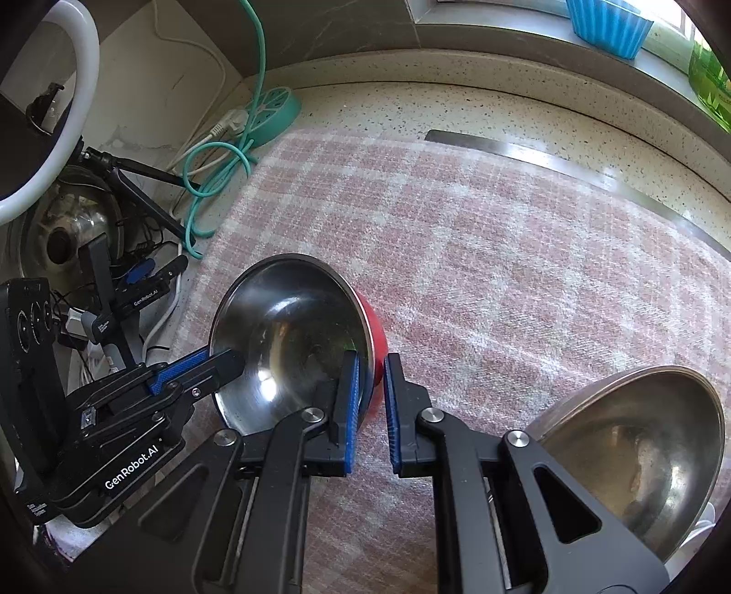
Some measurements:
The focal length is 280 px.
[request] Depth reading at the spot at pixel [384, 425]?
[reply] Close to 6.3 inches.
[request] distance camera the spot at pixel [224, 114]
[reply] About 15.3 inches from the camera.
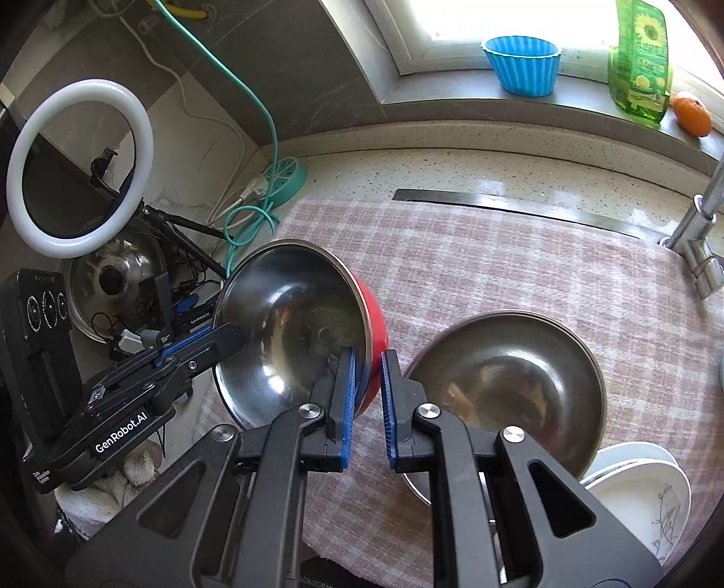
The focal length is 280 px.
[request] Depth reading at the spot at pixel [281, 180]?
[reply] Close to 19.4 inches.
[request] distance camera the spot at pixel [175, 470]
[reply] About 1.9 inches from the camera.
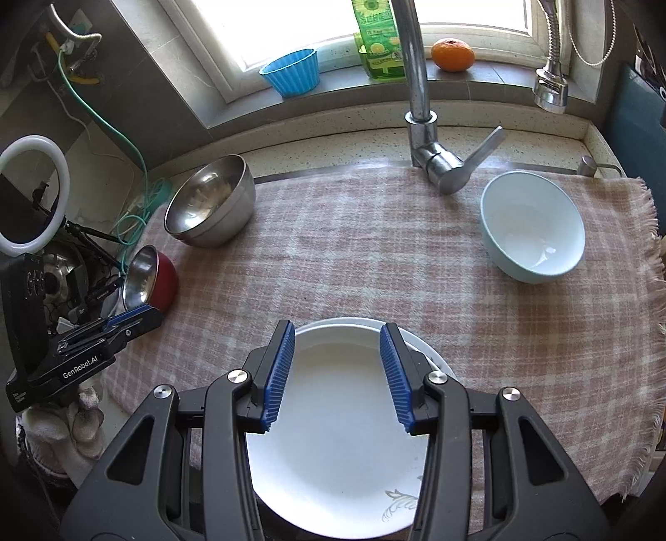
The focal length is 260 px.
[request] Depth reading at the spot at pixel [456, 395]?
[reply] Close to 2.5 inches.
[request] distance camera the spot at pixel [267, 182]
[reply] About 15.3 inches from the camera.
